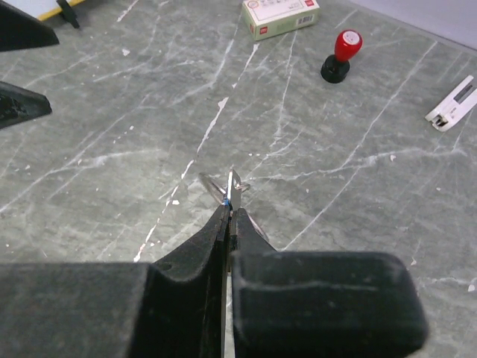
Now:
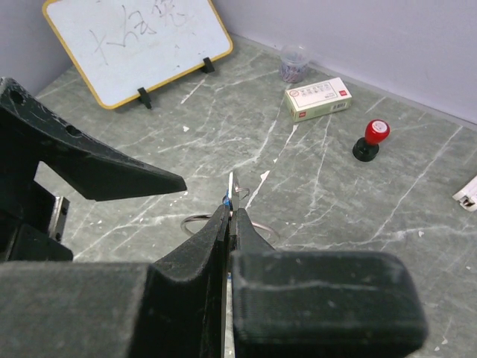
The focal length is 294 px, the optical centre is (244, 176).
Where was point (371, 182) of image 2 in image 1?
[341, 105]
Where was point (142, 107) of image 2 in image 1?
[68, 26]
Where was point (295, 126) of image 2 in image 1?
[256, 45]
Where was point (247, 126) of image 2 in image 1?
[200, 47]
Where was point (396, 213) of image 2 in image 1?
[367, 138]
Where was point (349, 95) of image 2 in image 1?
[316, 6]
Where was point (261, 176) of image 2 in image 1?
[219, 104]
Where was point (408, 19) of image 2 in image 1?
out of view
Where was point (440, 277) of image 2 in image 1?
[411, 201]
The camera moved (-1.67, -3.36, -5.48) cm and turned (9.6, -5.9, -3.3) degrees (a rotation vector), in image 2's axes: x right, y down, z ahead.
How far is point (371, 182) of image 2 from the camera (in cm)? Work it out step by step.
Same point in image 1: (341, 105)
Lens distortion: small
Without the rotation = (341, 105) rotated by (-9.6, 5.9, 3.3) degrees = (376, 160)
Disparity in y = 160 − 182 = -22 px
Pixels from centre = 160 − 176 = -16 px
Depth = (focal length × move down − pixels from centre × move ahead) ÷ disparity = (294 × (-3.36) − (-16) × (-5.48)) ÷ (-22) = (-987.84 − 87.68) ÷ (-22) = -1075.52 ÷ (-22) = 48.9 cm
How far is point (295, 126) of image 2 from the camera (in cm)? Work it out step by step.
Same point in image 1: (256, 45)
Lens distortion: small
Without the rotation = (256, 45) rotated by (-9.6, 5.9, 3.3) degrees = (291, 101)
Disparity in y = 101 − 126 = -25 px
Pixels from centre = 101 − 176 = -75 px
Depth = (focal length × move down − pixels from centre × move ahead) ÷ disparity = (294 × (-3.36) − (-75) × (-5.48)) ÷ (-25) = (-987.84 − 411) ÷ (-25) = -1398.84 ÷ (-25) = 56.0 cm
